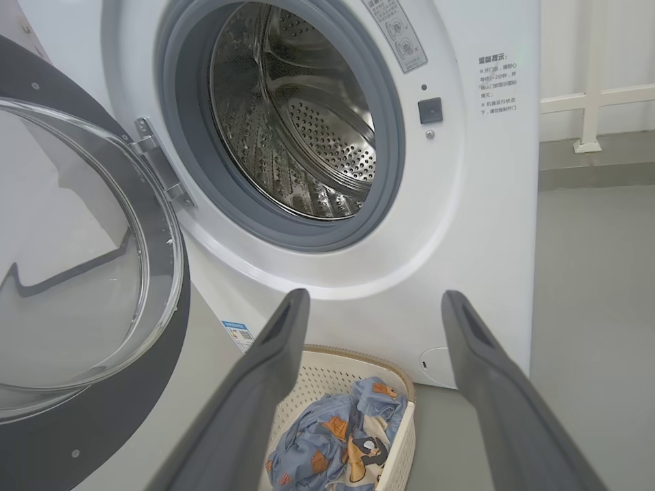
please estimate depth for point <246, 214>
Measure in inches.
20.0
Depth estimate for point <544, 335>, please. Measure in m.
0.563
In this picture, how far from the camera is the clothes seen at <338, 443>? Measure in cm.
45.4
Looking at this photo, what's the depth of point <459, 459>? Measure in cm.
45.2
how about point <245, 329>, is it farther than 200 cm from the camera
no
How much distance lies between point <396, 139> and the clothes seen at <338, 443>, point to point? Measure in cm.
40.0
